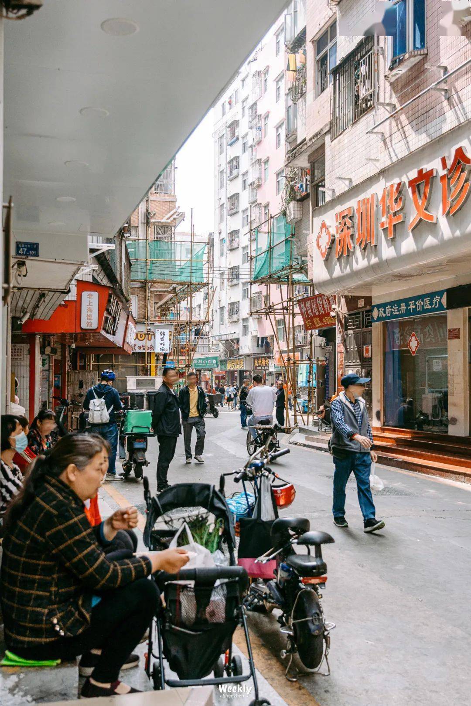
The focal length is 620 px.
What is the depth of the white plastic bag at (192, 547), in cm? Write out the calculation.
Endpoints: (181, 526), (215, 566)
True size ≈ 27.0 cm
Apparent size = √((215 - 181)² + (566 - 526)²) = 52 px
Depth = focal length · true size / apparent size = 620 · 27.0 / 52 = 321.9 cm
